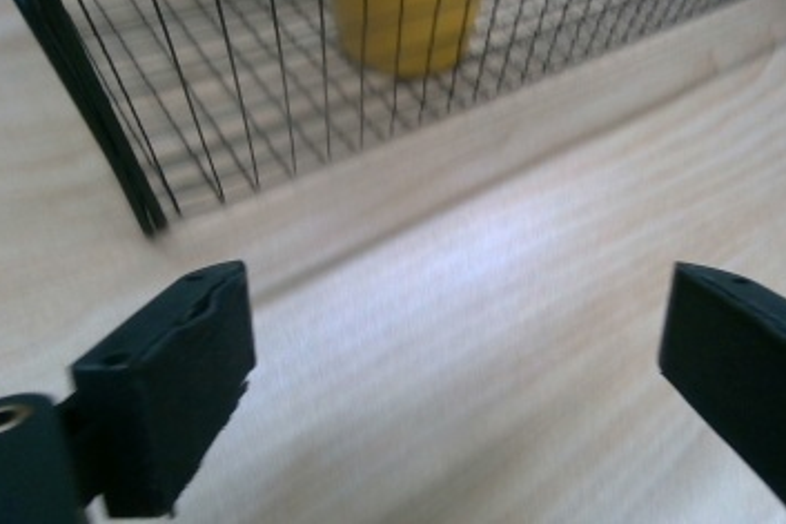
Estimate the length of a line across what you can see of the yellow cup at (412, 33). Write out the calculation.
Physical size ~ 5.4 cm
Opposite edges: (339, 33), (468, 33)
Size in pixels = 468 - 339 = 129 px
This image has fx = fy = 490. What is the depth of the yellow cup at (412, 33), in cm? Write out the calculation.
Depth = focal length * physical size / size in pixels = 490 * 5.4 / 129 = 20.5 cm
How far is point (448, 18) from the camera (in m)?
0.19
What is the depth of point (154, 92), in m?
0.19
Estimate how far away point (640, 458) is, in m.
0.13
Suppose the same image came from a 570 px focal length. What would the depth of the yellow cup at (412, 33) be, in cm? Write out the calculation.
Depth = focal length * physical size / size in pixels = 570 * 5.4 / 129 = 23.9 cm
